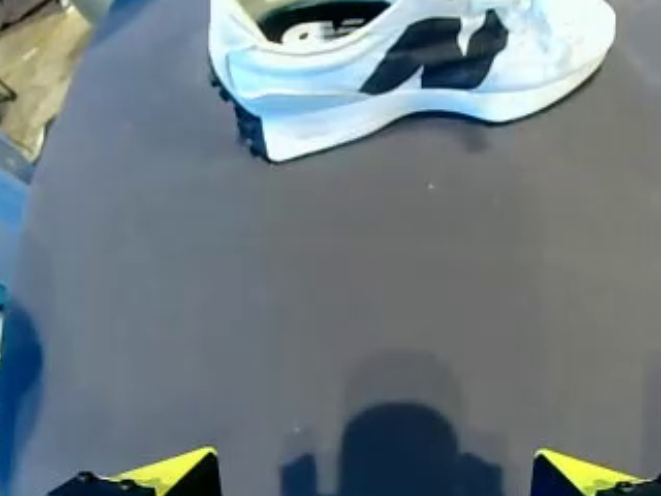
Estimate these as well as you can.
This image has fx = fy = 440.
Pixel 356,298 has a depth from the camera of 0.26 meters.
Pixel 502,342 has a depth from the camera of 0.23 meters.
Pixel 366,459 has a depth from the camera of 0.22 meters.
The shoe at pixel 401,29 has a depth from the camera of 0.21 meters.
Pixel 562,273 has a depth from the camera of 0.24 meters.
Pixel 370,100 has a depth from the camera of 0.26 meters.
